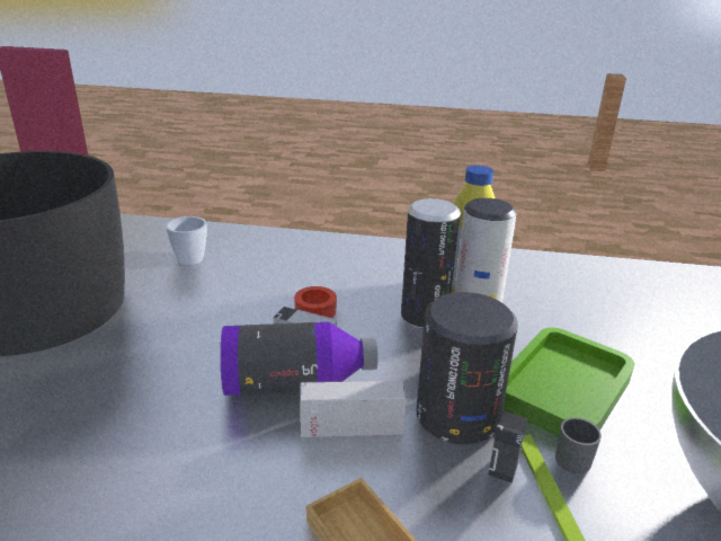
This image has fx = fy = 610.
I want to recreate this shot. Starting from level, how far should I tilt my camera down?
roughly 29°
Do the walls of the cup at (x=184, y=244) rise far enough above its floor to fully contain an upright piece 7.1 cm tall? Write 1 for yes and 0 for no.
0
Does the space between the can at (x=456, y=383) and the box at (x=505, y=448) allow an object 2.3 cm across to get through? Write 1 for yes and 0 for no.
0
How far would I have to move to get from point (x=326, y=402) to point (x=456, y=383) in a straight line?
roughly 10.7 cm
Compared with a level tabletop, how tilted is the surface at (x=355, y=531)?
roughly 0°
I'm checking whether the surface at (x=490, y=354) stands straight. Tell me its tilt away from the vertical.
roughly 0°
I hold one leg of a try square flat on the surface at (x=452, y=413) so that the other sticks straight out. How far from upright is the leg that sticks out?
roughly 90°
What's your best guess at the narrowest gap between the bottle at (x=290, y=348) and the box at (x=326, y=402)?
roughly 1.7 cm
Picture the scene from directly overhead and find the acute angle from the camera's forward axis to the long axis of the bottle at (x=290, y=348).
roughly 83°
